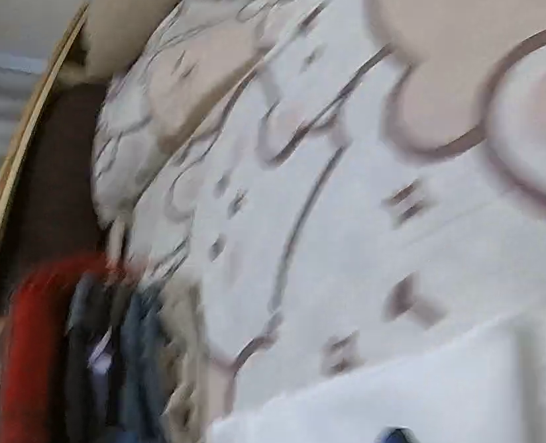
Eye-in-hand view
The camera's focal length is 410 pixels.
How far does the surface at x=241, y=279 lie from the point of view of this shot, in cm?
36.1 centimeters

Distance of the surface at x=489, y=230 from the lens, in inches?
6.3 inches

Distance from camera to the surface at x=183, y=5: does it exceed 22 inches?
yes

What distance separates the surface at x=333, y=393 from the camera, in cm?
21.0 centimeters

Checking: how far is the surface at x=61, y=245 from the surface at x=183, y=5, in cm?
56.5 centimeters

